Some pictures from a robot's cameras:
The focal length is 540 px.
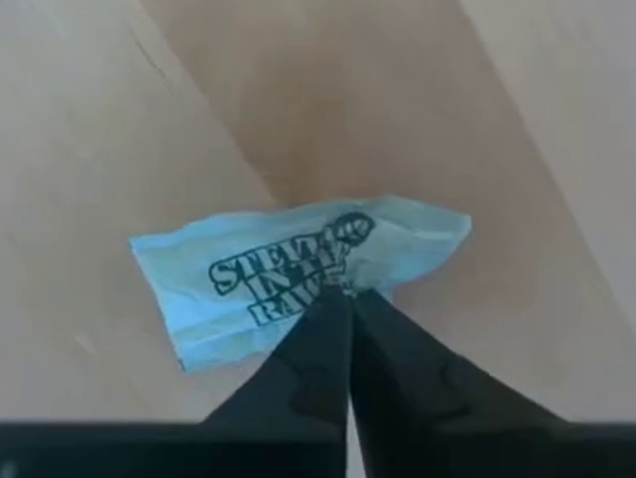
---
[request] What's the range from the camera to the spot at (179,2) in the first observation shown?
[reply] 0.093 metres
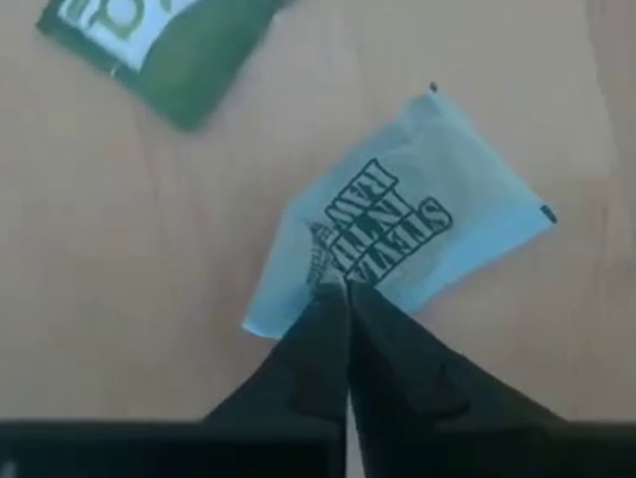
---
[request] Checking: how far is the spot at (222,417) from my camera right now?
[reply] 0.059 metres
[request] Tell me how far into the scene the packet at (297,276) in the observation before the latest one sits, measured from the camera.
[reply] 0.104 metres
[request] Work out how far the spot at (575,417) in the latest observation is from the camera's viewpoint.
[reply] 0.103 metres
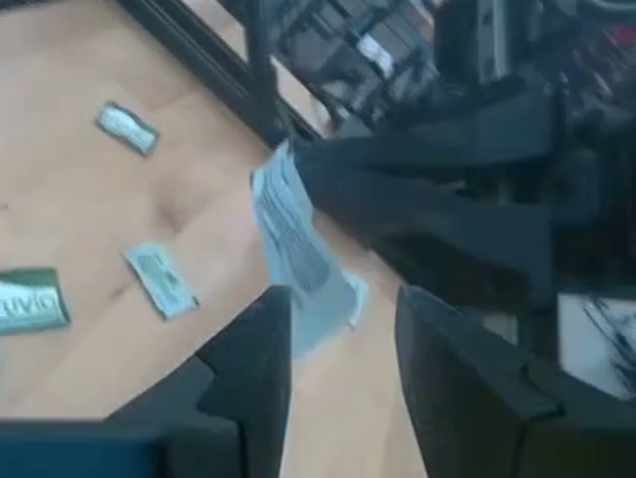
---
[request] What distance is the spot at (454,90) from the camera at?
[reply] 0.226 metres
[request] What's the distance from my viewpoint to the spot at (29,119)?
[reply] 0.385 metres
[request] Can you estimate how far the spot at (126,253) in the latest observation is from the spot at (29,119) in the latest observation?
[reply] 0.124 metres
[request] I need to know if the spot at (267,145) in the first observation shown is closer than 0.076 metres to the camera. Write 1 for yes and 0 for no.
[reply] 0
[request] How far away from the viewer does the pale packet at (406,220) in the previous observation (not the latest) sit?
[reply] 0.101 metres
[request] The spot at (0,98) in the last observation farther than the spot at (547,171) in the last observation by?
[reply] 0.193 metres
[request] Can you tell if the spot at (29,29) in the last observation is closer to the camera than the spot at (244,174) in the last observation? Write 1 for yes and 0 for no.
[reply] 1
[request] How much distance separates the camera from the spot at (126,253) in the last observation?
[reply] 0.377 metres
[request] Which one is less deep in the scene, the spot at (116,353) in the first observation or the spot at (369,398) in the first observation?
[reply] the spot at (369,398) in the first observation
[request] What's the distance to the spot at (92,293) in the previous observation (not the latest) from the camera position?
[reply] 0.094 metres
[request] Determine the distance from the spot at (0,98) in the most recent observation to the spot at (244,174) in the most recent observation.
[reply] 0.223 metres
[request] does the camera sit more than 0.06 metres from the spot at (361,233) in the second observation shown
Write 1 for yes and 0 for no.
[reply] 1
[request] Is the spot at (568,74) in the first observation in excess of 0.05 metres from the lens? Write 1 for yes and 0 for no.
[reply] 1
